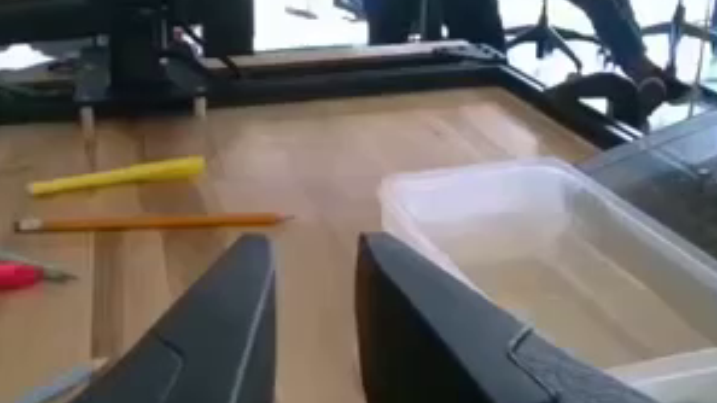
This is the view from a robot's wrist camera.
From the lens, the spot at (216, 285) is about 86 mm away.
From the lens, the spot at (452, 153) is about 658 mm away.
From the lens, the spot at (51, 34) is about 942 mm away.
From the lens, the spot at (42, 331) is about 400 mm away.
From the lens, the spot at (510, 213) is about 545 mm away.
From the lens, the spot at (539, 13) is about 3455 mm away.
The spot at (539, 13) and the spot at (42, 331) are 3315 mm apart.
